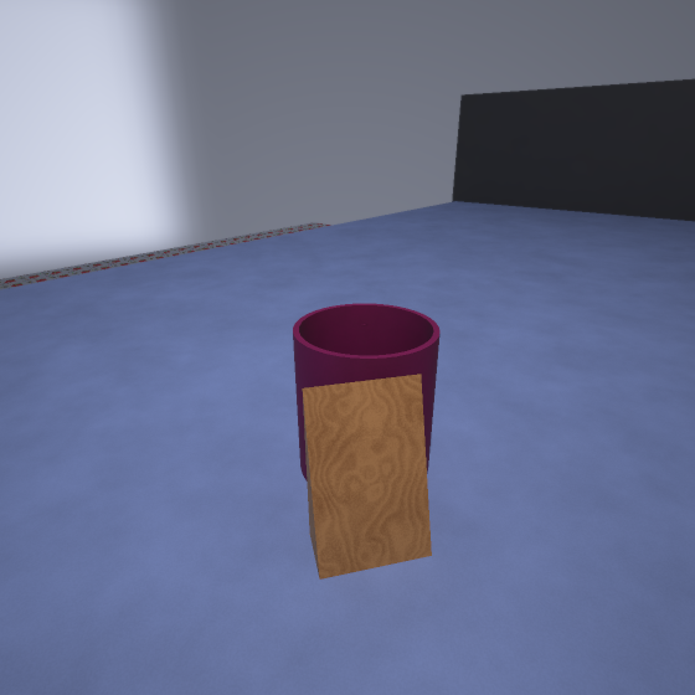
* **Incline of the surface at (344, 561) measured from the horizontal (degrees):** 72
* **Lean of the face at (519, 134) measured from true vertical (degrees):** 0
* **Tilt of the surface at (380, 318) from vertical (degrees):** 0
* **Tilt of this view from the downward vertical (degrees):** 66
